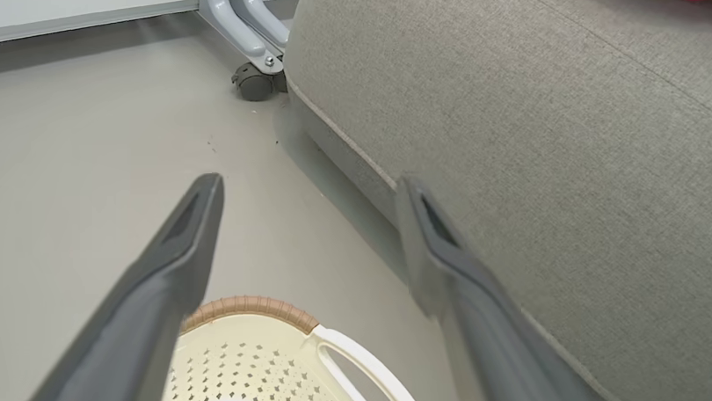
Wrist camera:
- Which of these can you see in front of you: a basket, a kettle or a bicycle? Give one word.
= Basket
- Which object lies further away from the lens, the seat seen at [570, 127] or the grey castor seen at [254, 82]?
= grey castor
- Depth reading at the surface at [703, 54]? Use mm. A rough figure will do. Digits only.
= 306
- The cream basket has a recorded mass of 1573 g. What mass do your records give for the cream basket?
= The recorded mass of the cream basket is 1573 g.
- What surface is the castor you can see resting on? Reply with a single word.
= Floor
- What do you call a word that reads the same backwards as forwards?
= It is called a palindrome.
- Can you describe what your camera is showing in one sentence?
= My two grey gripper fingers point toward a pale floor, with a cream perforated basket below, a grey fabric-covered piece of furniture on the right and a castor on a pale leg at the top.
